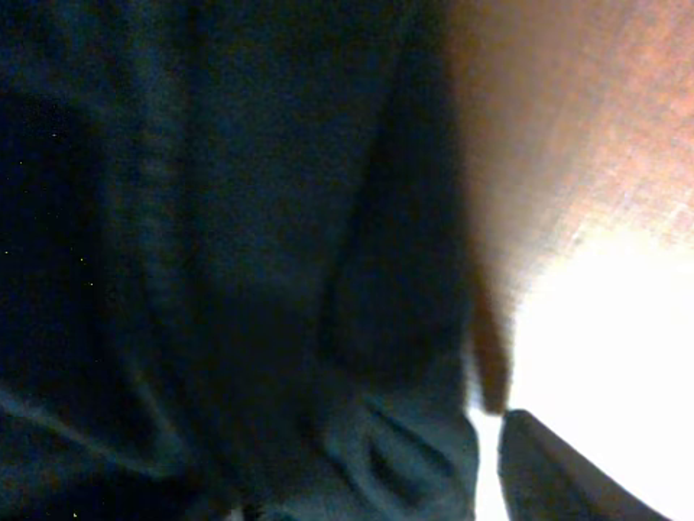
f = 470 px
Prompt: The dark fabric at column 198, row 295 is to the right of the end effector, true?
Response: no

